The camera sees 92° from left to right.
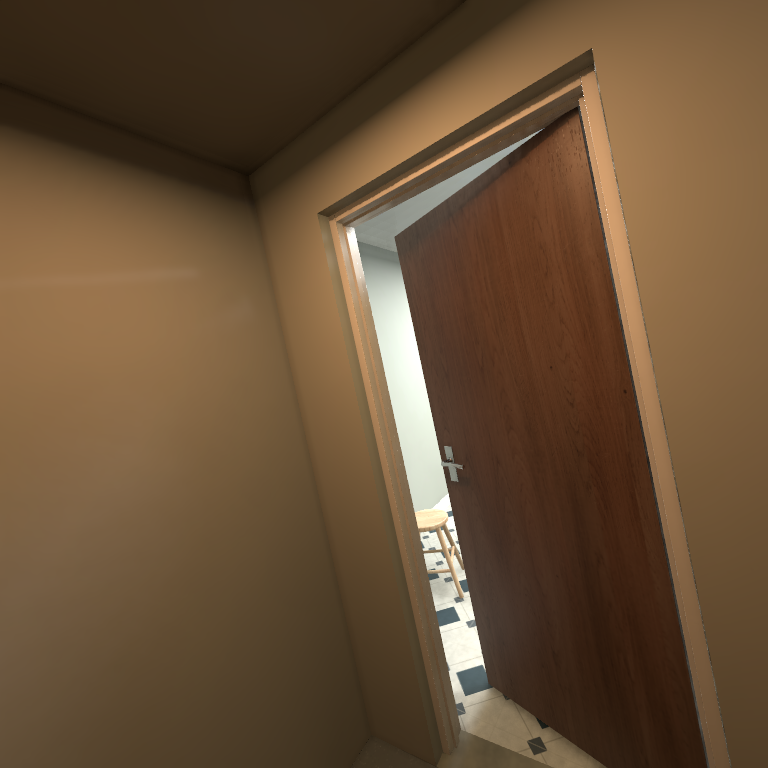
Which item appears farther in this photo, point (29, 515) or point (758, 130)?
point (29, 515)

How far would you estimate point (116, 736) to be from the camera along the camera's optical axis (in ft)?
2.827

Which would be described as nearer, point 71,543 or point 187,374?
point 71,543

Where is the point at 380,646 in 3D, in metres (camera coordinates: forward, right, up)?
(1.404, -0.013, -1.002)

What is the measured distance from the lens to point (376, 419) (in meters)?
1.330

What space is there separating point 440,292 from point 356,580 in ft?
3.800

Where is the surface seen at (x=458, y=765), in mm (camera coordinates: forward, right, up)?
(1321, 267, -1369)

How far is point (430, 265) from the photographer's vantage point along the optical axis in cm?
142.5

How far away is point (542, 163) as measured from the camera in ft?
3.341

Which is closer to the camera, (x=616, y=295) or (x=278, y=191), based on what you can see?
(x=616, y=295)

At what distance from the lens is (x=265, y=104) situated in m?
1.112

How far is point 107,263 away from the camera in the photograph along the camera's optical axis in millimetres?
1002

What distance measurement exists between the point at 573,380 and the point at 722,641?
0.662m

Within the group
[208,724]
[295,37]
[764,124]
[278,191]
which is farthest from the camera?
[278,191]

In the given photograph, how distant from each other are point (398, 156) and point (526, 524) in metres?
1.264

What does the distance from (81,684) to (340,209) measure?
1465 millimetres

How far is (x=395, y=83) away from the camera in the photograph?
3.462ft

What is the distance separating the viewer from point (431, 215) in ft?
4.509

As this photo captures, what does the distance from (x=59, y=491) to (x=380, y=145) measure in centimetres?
124.4

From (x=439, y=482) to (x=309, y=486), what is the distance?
7.995ft

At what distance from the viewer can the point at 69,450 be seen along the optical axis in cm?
87.5

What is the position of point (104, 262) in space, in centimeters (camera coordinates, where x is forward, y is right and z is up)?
(99.6, -75.6, 32.9)

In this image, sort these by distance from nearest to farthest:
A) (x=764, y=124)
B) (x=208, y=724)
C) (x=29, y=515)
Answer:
(x=764, y=124)
(x=29, y=515)
(x=208, y=724)
